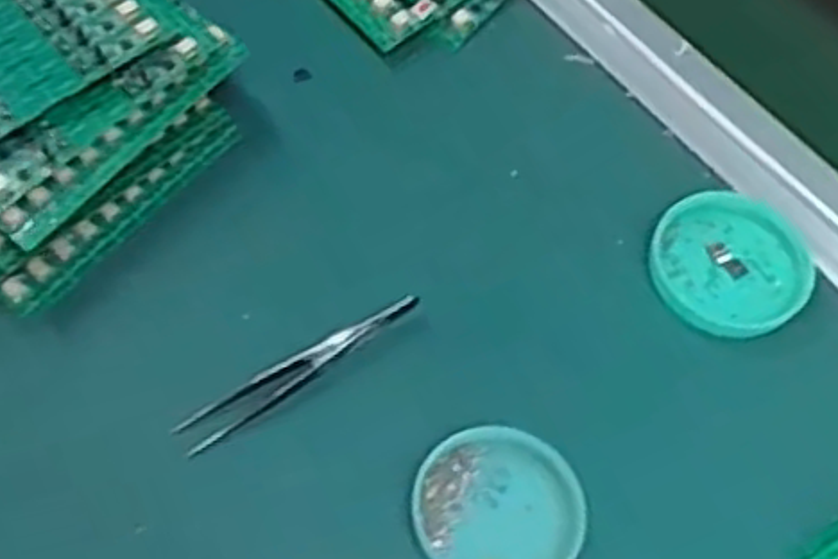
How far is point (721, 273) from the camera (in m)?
0.473
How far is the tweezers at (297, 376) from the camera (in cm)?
45.8
